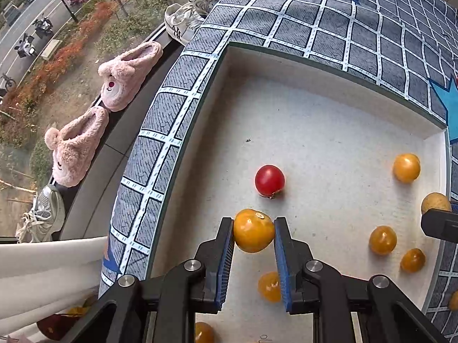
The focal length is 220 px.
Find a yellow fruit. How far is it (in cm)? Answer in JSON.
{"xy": [252, 230], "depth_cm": 11.0}
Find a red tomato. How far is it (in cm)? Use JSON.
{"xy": [270, 180], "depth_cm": 14.1}
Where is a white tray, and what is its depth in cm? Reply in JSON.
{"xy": [268, 108], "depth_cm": 17.1}
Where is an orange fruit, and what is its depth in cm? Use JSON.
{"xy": [406, 169], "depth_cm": 14.8}
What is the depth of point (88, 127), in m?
0.51
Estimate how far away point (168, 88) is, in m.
0.18
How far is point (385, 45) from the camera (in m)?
0.20
